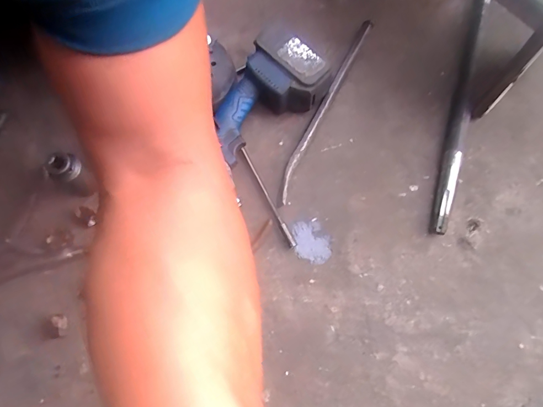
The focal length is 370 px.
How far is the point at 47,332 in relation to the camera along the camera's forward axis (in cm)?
47.7

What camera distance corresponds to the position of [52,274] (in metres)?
0.489

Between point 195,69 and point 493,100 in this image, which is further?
point 493,100

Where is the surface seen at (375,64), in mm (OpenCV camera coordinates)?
(173, -231, 621)

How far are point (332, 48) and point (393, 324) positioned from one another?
0.419 meters

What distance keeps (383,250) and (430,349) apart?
13.8cm

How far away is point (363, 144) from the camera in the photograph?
563 millimetres

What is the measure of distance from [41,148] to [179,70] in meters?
0.470

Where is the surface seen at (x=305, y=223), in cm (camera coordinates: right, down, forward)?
(4.8, 2.7, 52.5)

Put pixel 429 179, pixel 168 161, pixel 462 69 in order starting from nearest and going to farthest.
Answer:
pixel 168 161
pixel 429 179
pixel 462 69

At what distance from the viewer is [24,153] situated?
546 millimetres

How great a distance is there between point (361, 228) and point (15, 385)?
48.8 cm

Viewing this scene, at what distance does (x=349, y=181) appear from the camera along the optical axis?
1.797ft

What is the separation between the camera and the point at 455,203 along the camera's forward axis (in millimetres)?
533

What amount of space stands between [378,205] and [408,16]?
34.3cm

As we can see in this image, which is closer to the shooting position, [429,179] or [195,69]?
[195,69]

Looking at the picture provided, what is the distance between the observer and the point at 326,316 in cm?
48.9

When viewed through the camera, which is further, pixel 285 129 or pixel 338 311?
pixel 285 129

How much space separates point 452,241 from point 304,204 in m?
0.210

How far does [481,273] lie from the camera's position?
1.673 ft

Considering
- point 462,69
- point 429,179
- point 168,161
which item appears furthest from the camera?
point 462,69

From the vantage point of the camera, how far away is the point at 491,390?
466mm

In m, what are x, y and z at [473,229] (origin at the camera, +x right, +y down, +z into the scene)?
(0.284, 0.036, 0.525)
